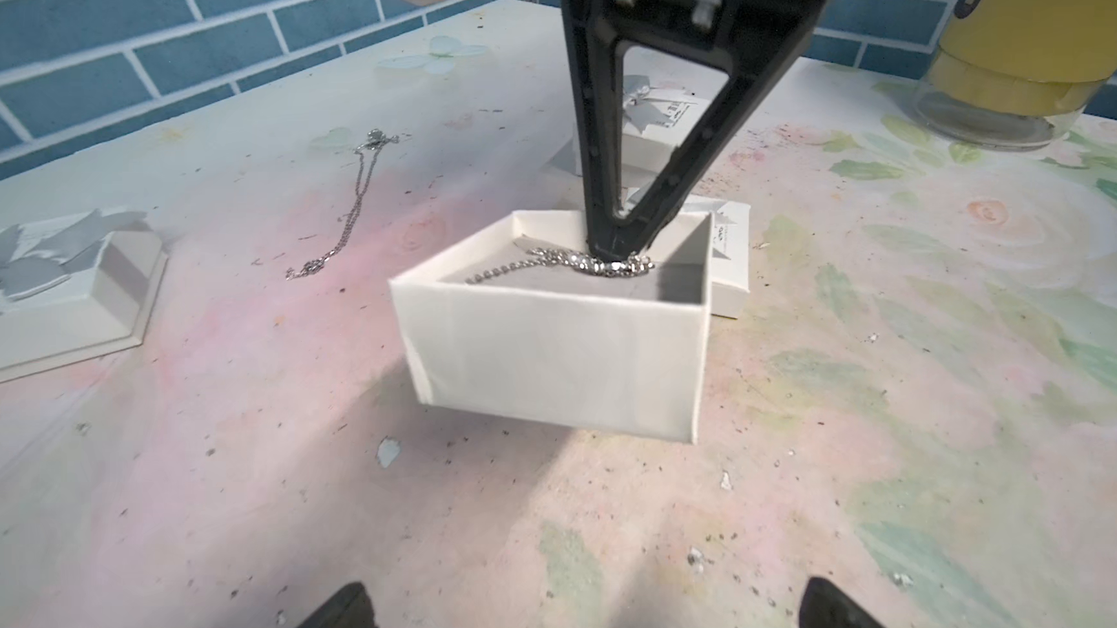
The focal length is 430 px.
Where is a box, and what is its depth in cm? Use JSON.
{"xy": [563, 354], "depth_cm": 8.7}
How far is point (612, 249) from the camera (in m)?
0.132
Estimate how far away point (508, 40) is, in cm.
49.3
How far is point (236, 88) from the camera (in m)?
0.421
